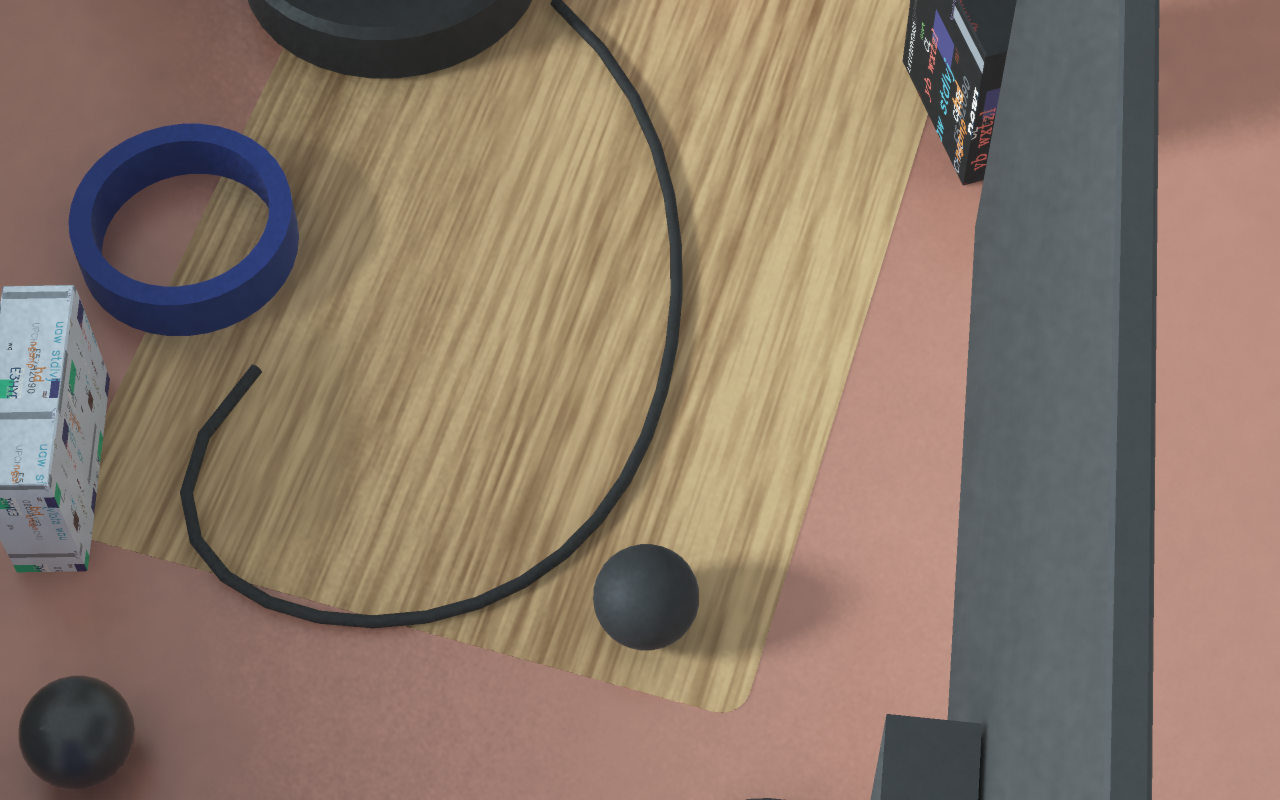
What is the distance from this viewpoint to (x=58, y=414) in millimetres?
935

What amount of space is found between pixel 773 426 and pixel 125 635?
0.903 feet

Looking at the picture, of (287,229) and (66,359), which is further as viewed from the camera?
(287,229)

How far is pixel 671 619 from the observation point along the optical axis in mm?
931

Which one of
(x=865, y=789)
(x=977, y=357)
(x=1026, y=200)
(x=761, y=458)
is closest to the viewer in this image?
(x=1026, y=200)

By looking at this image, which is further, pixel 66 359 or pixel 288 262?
pixel 288 262

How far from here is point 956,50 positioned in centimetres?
102.9

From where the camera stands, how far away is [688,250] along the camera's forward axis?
105.7 centimetres

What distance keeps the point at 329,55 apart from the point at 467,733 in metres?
0.330

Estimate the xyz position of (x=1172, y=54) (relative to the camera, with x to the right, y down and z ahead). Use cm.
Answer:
(24.2, -15.7, 111.0)

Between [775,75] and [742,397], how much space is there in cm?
17.1

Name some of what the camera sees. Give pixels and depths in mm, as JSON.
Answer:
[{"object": "box", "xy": [49, 427], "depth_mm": 931}, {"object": "ball", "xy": [646, 597], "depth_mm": 928}]

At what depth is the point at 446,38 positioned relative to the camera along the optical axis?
1088 mm

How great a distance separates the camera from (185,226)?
1067 mm

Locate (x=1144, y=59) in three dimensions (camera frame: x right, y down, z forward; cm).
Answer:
(9.9, -6.7, 48.1)

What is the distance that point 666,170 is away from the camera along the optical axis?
107.3cm

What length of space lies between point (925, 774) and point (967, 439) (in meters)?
0.214

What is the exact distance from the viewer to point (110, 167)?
3.457 feet
